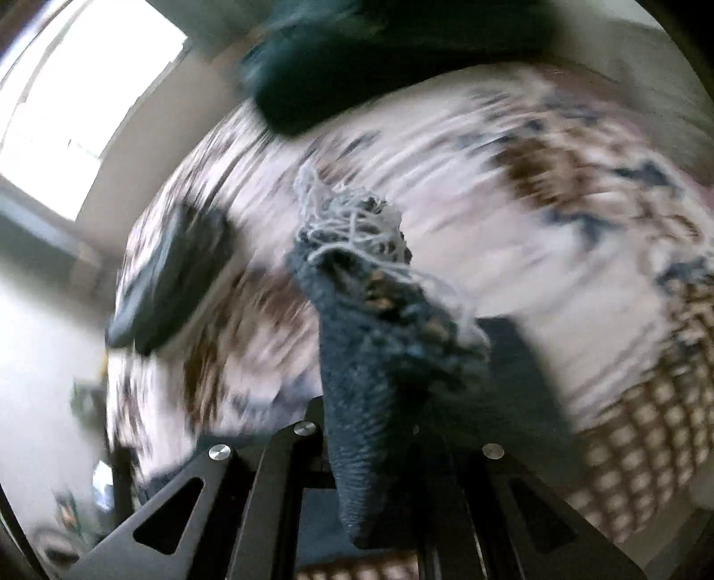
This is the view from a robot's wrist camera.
Prompt: depth of the point at 200,468
Spell it out.
Response: Six centimetres.

Prompt: What's the length of the vector from the point at 262,507 to the point at 200,468? Spell it out.
Response: Two centimetres.

Prompt: Does the point at 278,509 sit beyond the 7 centimetres mark from the camera? Answer yes or no.
Response: No.

